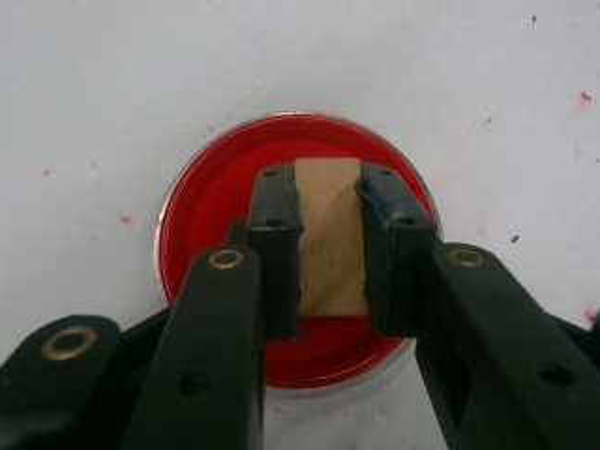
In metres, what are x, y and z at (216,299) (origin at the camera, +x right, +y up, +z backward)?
(-0.014, -0.012, -0.067)

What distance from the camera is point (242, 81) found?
0.140m

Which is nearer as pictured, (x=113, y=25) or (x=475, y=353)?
(x=475, y=353)

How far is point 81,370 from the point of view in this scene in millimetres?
56

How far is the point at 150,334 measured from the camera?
0.237 ft

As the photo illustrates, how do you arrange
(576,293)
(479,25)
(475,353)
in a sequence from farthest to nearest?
(479,25)
(576,293)
(475,353)

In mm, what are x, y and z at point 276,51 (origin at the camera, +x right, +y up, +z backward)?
(-8, 61, -142)

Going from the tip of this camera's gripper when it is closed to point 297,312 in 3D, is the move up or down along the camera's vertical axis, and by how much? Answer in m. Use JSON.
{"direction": "down", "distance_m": 0.024}

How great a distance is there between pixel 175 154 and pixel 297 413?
0.089 metres

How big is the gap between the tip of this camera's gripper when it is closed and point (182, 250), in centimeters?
4.0

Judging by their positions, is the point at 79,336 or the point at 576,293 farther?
the point at 576,293

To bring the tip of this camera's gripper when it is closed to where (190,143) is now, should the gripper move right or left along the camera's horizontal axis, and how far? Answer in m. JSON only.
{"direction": "left", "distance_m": 0.042}

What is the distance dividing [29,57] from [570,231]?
0.630ft

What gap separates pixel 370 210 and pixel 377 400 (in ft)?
0.190

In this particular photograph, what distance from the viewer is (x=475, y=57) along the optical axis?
0.456ft

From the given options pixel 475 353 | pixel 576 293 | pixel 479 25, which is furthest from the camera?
pixel 479 25

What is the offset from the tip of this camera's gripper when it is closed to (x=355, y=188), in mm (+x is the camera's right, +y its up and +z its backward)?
(8, 4, 7)

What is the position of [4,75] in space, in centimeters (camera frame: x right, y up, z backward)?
(-10.4, 5.3, -14.3)

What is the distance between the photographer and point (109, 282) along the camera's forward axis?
125 millimetres

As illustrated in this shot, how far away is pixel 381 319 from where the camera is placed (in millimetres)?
88

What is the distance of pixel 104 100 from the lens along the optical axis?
14.0 centimetres

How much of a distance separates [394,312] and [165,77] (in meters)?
0.111

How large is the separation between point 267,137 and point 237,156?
0.034 ft

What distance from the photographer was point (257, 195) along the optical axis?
93 mm

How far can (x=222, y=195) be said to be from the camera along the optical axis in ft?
0.386

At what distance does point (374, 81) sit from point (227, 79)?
0.165 ft

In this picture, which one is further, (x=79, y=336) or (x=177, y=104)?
(x=177, y=104)
